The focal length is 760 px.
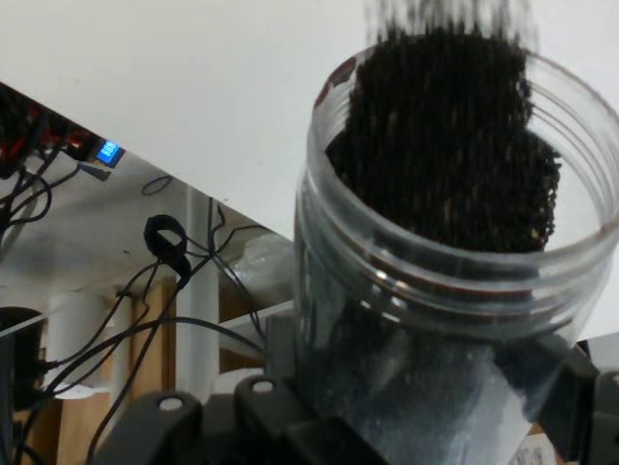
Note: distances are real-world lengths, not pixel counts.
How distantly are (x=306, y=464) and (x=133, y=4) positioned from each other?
283mm

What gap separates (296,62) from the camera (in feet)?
1.27

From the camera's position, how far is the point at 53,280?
1.85 meters

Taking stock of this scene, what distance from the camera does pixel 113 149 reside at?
854 millimetres

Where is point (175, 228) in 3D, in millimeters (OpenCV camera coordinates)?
(-150, -5, 853)

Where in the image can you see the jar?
[462, 283]

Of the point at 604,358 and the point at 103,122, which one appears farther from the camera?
the point at 604,358

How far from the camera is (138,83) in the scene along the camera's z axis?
393 mm

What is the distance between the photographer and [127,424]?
128 millimetres

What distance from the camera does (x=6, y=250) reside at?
5.561 feet

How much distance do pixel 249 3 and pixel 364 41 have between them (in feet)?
0.20

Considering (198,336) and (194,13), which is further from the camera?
(198,336)

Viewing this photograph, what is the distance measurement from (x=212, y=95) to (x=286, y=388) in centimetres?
28.4

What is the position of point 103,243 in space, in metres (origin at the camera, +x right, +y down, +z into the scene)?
(-0.458, 0.024, 1.699)

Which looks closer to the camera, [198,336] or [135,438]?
[135,438]

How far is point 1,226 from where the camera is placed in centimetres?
66.2

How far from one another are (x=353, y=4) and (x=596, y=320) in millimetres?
510

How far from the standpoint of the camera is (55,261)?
1759mm
